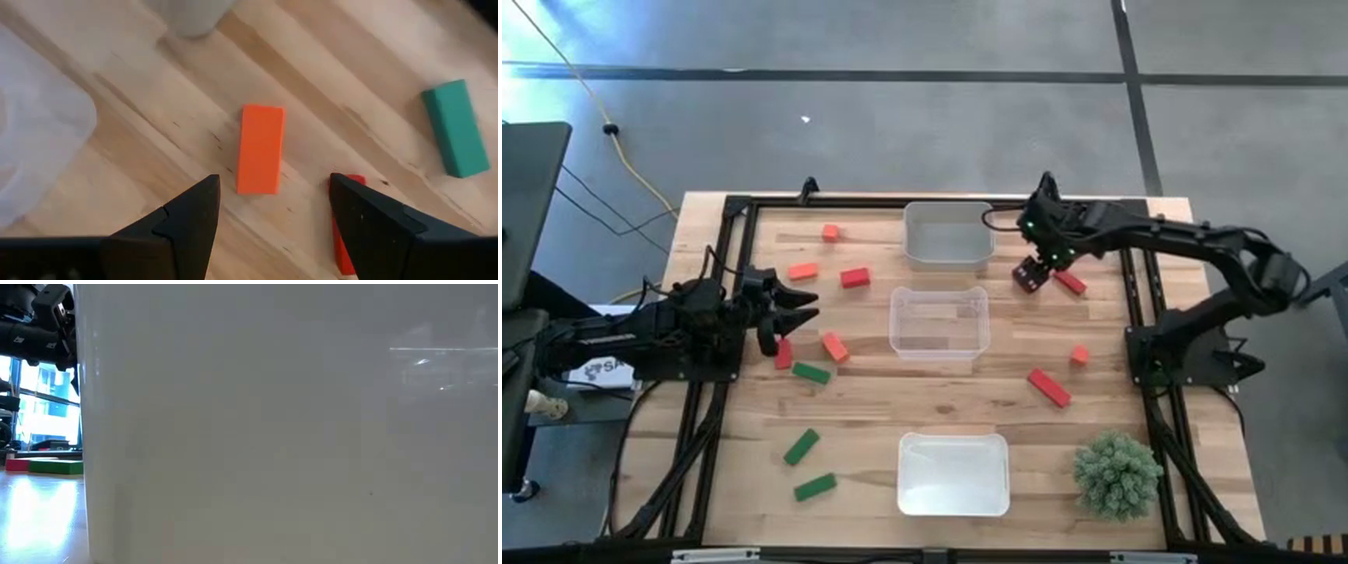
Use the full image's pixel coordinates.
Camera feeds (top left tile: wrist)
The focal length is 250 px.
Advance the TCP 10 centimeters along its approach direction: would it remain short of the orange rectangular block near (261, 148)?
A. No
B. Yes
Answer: A. No
